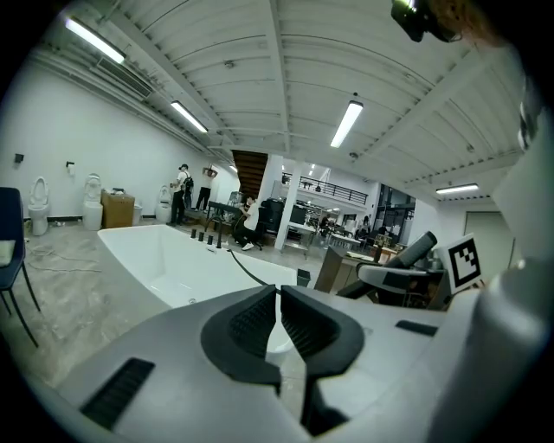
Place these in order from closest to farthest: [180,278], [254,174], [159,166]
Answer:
1. [180,278]
2. [159,166]
3. [254,174]

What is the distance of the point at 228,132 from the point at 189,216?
2.910m

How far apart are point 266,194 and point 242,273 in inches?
145.14

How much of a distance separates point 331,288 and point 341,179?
637.5 cm

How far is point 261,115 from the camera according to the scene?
7.805ft

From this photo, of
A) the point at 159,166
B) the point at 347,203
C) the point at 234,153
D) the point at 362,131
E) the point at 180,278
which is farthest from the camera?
the point at 347,203

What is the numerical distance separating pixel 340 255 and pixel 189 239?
58.47 inches

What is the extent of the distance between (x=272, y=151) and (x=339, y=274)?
365.8 cm

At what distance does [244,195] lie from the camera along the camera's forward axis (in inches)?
196.91

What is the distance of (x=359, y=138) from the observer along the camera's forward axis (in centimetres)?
227.0

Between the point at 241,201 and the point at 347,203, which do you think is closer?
the point at 241,201

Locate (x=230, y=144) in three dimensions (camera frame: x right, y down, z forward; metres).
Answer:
(-1.483, -2.456, 3.713)

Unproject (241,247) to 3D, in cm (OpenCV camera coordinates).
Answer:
(-82.9, 62.8, 299.6)

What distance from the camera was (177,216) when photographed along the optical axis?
11.246 feet

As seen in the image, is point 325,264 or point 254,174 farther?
point 254,174

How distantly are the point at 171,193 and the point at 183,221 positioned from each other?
1.017m

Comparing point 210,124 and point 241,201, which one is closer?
point 210,124

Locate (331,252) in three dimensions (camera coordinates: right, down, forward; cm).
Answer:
(64.7, 36.5, 145.4)

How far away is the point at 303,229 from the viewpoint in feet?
11.671

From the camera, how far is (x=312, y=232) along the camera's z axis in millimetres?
3385

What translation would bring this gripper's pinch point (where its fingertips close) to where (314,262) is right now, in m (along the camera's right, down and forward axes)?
(0.976, 1.029, 3.155)

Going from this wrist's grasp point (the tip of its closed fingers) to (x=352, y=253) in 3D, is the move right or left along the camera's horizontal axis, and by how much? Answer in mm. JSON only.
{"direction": "right", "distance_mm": 792}

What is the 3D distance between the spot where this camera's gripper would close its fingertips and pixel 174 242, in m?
1.463

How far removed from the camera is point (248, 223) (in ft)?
10.237

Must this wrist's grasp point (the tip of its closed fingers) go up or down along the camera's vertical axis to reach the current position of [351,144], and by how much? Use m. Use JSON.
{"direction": "up", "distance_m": 1.870}

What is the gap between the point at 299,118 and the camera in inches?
89.04

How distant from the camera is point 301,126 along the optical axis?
8.222ft
